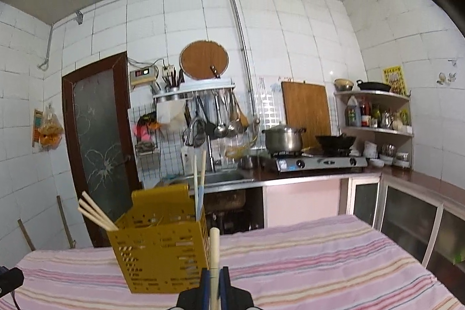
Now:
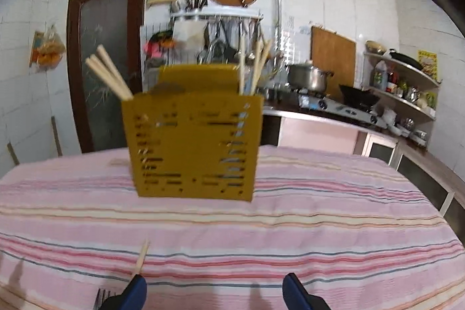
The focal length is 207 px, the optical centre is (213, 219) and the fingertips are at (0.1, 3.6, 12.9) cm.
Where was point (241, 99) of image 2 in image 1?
[184, 226]
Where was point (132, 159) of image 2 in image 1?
[121, 268]
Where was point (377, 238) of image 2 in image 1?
[313, 308]
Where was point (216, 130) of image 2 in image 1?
[172, 250]
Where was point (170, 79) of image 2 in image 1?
[141, 203]
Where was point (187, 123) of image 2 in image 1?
[152, 246]
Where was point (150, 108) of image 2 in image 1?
[127, 237]
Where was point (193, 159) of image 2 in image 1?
[162, 269]
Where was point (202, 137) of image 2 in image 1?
[164, 255]
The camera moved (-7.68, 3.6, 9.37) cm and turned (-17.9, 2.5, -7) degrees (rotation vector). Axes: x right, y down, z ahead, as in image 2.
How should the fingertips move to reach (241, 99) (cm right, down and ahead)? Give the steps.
In image 1: (184, 226)
Lens distortion: too large to triangulate
Depth by eye ≈ 18.0 cm
Right of the camera ≈ 2.8 cm
Down from the camera ≈ -12.0 cm
From the fingertips = (right, down, depth) − fingertips = (2.8, -12.0, 18.0) − (0.1, 3.6, 12.9) = (2.7, -15.6, 5.1) cm
Between the fingers? no
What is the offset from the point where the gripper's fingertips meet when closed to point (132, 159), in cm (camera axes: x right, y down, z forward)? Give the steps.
In image 1: (121, 268)
Lens distortion: too large to triangulate
Depth by eye ≈ 23.1 cm
Right of the camera ≈ -9.9 cm
Down from the camera ≈ -7.4 cm
From the fingertips = (right, down, depth) − fingertips = (-9.9, -7.4, 23.1) − (0.1, 3.6, 12.9) = (-10.0, -11.0, 10.2) cm
Between the fingers? no
